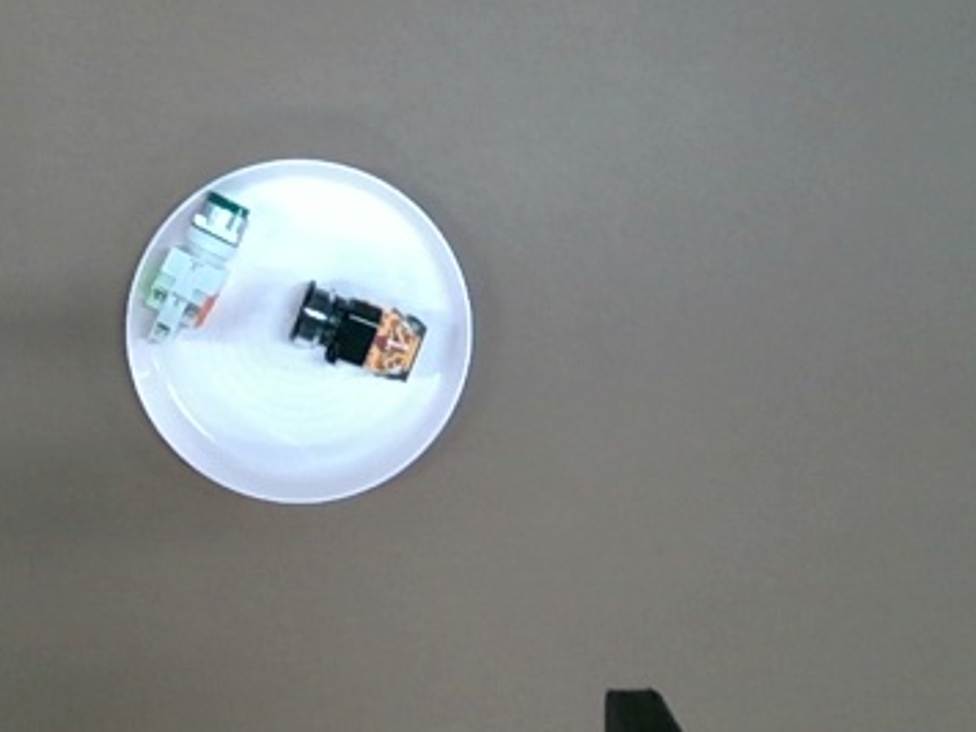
How far is the plate near (284, 425) from me, looking through this camera?
(a) 59.1 cm
(b) 120.2 cm
a
Does a 30 cm opening suffice to grasp the plate near (284, 425) across its width?
(a) Yes
(b) No
a
